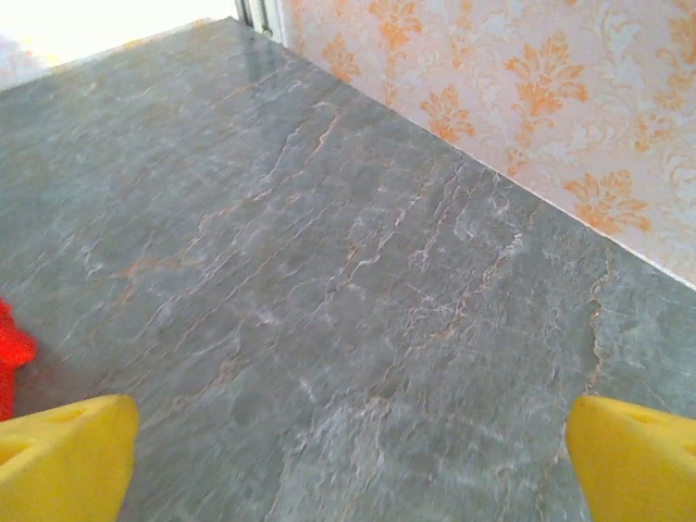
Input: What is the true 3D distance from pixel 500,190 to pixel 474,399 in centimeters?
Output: 13.3 cm
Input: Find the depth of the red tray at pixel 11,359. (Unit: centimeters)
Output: 18.2 cm
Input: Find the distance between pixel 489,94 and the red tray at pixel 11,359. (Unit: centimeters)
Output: 31.7 cm
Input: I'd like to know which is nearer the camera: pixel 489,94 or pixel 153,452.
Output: pixel 153,452
